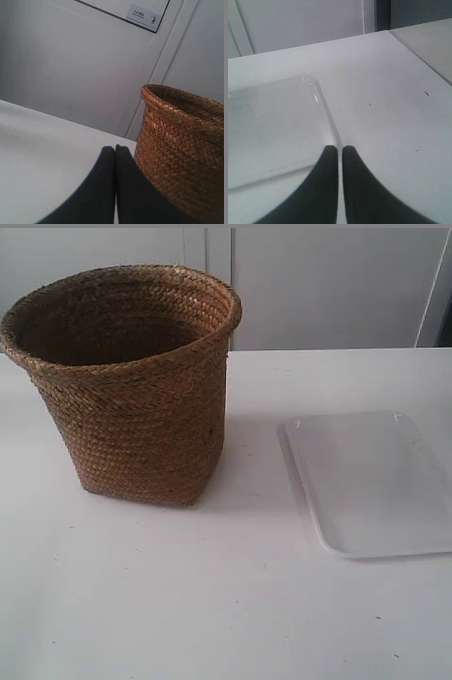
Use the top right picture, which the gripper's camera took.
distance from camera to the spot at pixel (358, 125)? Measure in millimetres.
367 mm
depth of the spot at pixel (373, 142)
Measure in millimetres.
336 mm
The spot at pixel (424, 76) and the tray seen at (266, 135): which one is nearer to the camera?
the tray seen at (266, 135)
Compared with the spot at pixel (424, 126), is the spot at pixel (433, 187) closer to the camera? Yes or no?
yes
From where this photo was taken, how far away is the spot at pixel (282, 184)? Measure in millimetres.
291 mm
